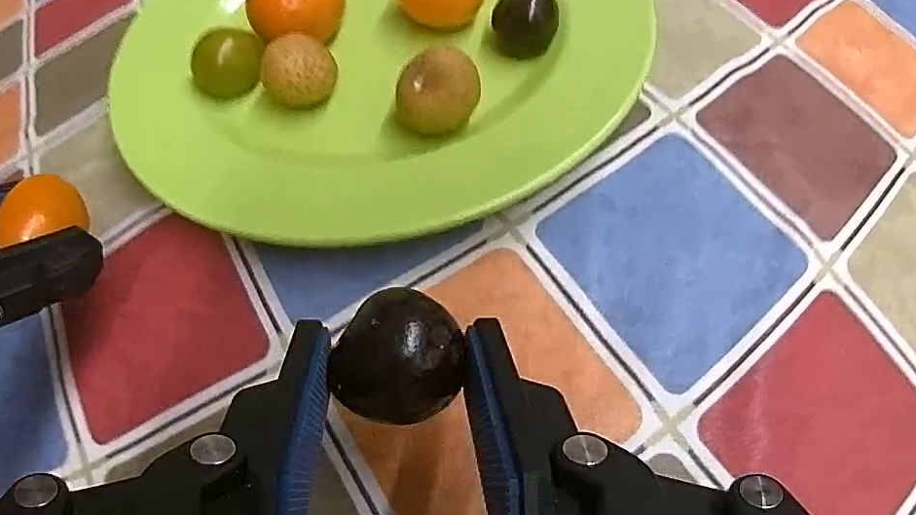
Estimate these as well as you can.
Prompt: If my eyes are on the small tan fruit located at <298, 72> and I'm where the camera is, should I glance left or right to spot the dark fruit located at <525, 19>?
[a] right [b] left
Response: a

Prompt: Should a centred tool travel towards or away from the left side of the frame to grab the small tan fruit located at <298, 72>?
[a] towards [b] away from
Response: a

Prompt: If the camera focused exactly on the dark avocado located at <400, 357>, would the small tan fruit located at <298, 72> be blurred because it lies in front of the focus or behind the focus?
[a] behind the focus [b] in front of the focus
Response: a

